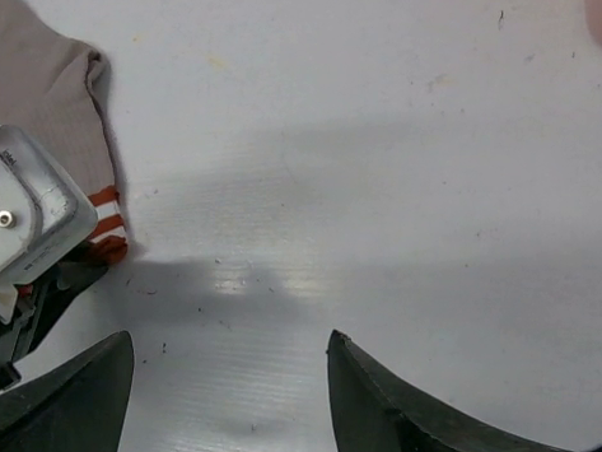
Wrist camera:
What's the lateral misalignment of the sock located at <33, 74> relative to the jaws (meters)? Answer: left 0.162 meters
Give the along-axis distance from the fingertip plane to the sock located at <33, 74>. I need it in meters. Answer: ~0.290 meters
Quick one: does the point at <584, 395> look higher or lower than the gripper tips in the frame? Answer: lower
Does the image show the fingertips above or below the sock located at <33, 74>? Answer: below
